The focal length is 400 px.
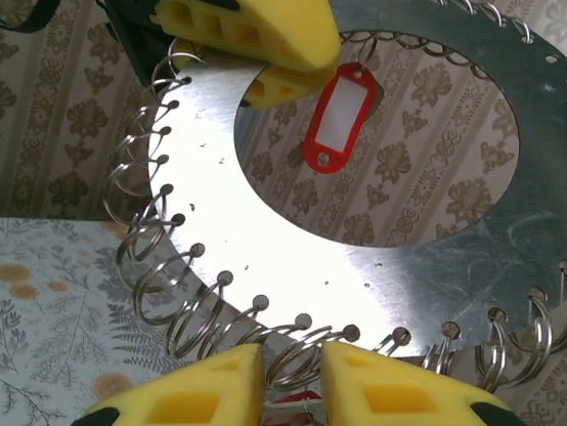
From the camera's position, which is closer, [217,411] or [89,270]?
[217,411]

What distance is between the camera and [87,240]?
634mm

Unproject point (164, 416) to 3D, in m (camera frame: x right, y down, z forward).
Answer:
(-0.020, 0.034, 0.068)

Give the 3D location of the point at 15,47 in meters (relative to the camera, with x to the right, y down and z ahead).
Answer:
(-0.389, -0.240, 0.577)

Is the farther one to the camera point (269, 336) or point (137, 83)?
point (137, 83)

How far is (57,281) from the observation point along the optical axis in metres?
0.518

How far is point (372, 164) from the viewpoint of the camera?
704 mm

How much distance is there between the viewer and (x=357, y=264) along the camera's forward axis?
0.100 meters

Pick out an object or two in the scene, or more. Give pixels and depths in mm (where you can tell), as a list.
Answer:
- flat silvery disc (367, 270): 99 mm
- red tag (339, 117): 173 mm
- red-tagged key (289, 423)

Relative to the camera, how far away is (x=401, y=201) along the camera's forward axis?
66.1cm

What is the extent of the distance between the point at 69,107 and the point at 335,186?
1.575 ft

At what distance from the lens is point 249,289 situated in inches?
3.93

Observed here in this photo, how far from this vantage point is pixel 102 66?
2.196ft

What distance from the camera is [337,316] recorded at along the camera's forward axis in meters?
0.095

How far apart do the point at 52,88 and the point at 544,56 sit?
2.278 feet

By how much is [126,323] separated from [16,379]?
138mm
